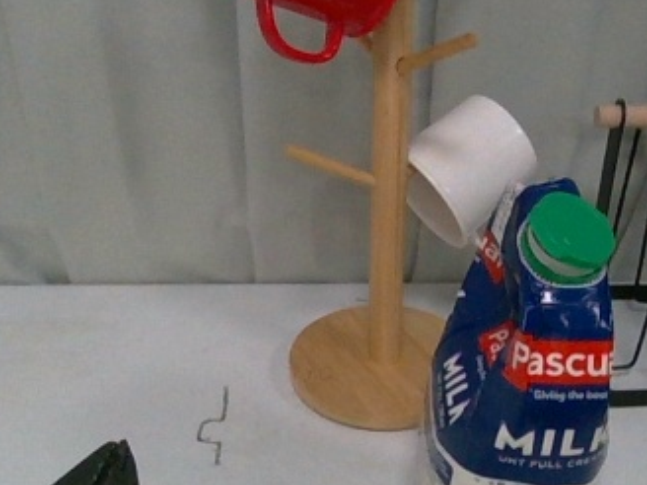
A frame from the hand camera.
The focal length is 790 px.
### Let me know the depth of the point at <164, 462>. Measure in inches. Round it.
18 inches

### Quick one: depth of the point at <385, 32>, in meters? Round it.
0.41 meters

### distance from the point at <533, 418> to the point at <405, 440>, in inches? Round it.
8 inches

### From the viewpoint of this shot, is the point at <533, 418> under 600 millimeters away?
yep

